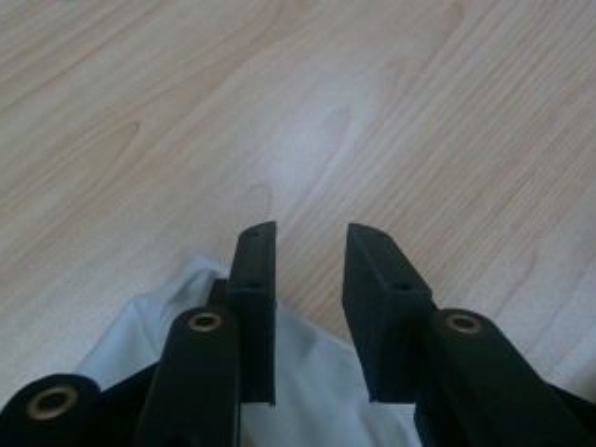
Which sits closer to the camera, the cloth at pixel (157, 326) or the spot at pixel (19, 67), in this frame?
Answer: The cloth at pixel (157, 326).
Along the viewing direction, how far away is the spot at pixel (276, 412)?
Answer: 12 cm.
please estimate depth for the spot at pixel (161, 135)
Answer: 17 cm.
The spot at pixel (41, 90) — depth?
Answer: 18 cm.
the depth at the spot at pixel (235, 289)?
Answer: 7 cm.
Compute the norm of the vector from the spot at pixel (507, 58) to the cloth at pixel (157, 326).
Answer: 19 cm.
